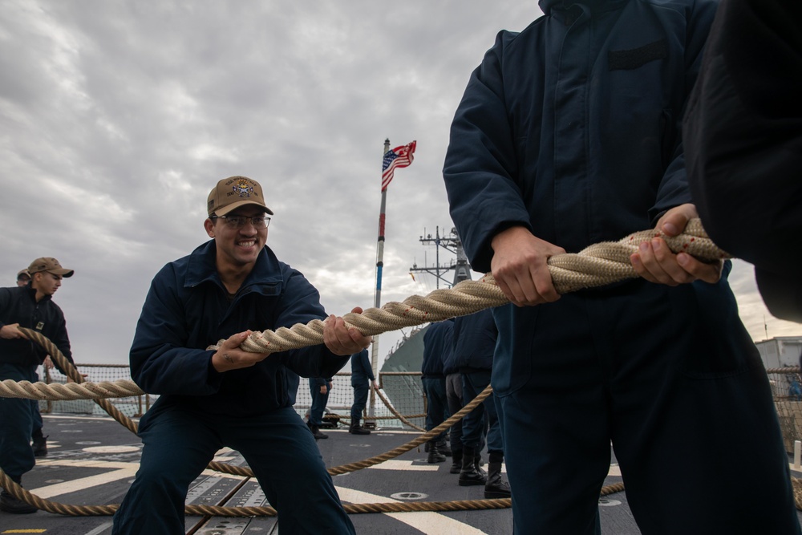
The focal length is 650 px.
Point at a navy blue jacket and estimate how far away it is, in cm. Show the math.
Location: (214, 319)
Edge pixels: (134, 337), (346, 356)
Size in pixels = sqrt((346 - 134)^2 + (356 - 337)^2) = 213 px
Real size ≈ 67.6 cm
Depth = focal length * real size / size in pixels = 650 * 67.6 / 213 = 206.3 cm
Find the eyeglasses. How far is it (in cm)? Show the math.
Location: (243, 220)
Edge pixels: (209, 218), (269, 223)
Size in pixels = sqrt((269 - 209)^2 + (223 - 218)^2) = 60 px
Real size ≈ 20.0 cm
Depth = focal length * real size / size in pixels = 650 * 20.0 / 60 = 216.7 cm
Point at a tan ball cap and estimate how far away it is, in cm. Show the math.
Location: (235, 196)
Edge pixels: (208, 200), (261, 192)
Size in pixels = sqrt((261 - 208)^2 + (200 - 192)^2) = 54 px
Real size ≈ 18.0 cm
Depth = focal length * real size / size in pixels = 650 * 18.0 / 54 = 216.7 cm
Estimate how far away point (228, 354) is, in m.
1.870
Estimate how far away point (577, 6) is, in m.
1.470
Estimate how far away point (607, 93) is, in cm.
141.9
